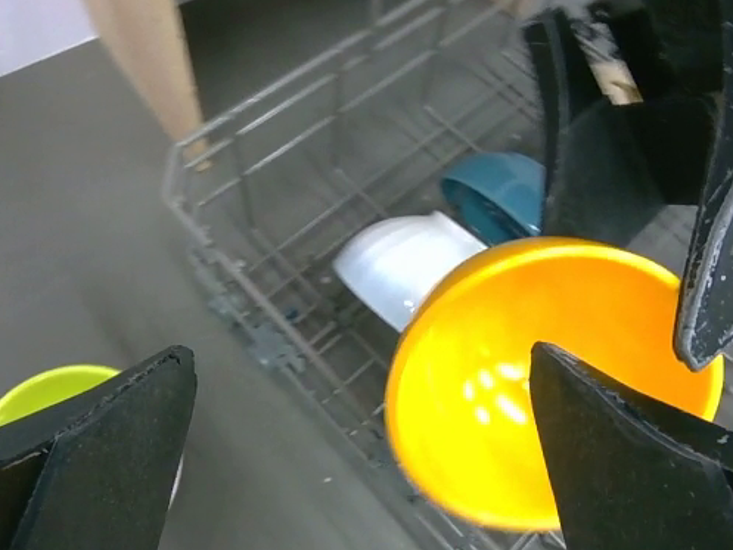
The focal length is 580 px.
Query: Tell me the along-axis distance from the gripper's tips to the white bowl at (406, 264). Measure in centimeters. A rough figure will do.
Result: 14cm
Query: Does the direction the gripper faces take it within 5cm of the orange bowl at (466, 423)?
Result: No
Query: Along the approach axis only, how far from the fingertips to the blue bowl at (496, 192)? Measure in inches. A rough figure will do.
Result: 8in
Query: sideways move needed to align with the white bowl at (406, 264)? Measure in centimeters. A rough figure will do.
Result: Right: 3cm
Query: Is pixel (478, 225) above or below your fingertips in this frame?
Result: Above
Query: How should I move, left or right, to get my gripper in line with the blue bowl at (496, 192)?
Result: Right
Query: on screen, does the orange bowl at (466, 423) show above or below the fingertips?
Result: Below
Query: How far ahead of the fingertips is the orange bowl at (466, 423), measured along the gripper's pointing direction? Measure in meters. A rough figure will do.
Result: 0.02m
